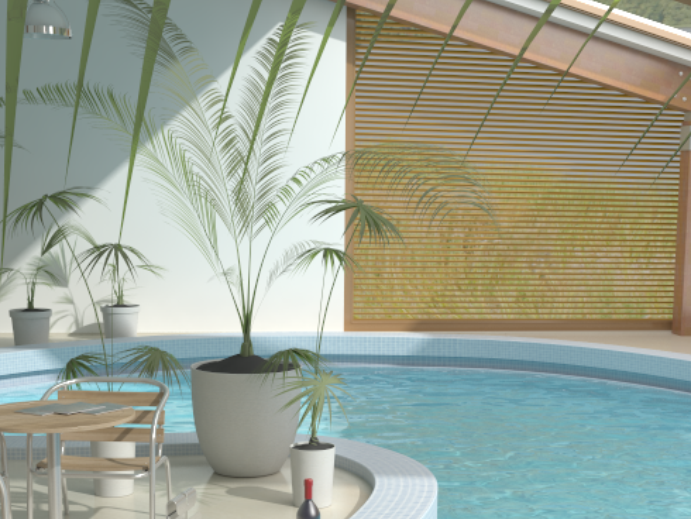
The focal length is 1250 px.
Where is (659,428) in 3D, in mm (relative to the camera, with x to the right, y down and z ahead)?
(2647, 1417, 10306)

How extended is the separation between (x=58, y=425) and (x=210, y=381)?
200 centimetres

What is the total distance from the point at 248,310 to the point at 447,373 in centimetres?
596

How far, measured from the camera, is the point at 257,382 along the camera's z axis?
729 centimetres

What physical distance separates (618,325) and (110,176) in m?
6.15

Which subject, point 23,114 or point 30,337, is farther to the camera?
point 23,114

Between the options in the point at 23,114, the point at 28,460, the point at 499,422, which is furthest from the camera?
the point at 23,114

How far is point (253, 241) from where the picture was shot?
14.3 meters

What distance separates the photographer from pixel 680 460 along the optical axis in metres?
9.07

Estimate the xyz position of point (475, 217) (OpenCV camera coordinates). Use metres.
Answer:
(2.30, -0.73, 22.02)

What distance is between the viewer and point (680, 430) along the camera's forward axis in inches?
401

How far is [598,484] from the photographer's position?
8.33 metres

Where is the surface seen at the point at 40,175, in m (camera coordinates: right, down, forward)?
(-3.24, -0.87, 13.97)

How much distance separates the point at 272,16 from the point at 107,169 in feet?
8.06

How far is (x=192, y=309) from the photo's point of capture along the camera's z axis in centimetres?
1424

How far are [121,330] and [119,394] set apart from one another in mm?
7159

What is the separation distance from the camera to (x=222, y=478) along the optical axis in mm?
7431

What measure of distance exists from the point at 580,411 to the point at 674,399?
1.21 meters

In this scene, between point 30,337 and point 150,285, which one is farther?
point 150,285

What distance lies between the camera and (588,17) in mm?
13891

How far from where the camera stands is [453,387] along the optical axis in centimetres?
1235

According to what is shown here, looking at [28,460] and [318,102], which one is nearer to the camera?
[28,460]

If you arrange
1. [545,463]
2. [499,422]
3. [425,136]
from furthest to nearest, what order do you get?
[425,136]
[499,422]
[545,463]
